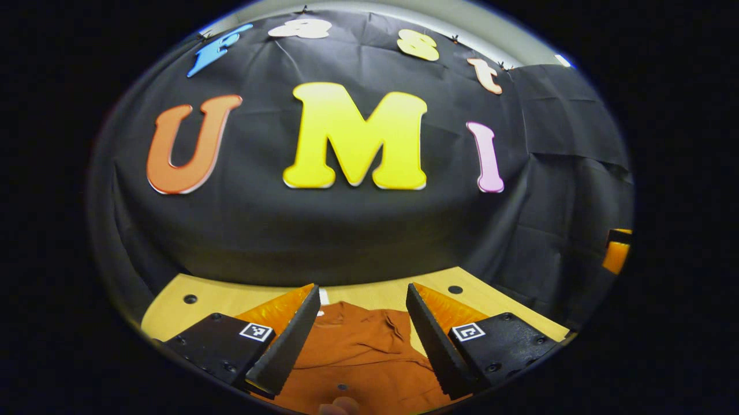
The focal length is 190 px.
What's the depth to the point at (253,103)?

~32.2 cm

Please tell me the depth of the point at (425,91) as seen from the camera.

~43.7 cm

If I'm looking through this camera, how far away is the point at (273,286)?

~48.5 cm

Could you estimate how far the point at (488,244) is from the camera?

~68.4 cm

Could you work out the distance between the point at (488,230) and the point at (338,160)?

~66.7 cm

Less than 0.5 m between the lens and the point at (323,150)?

yes

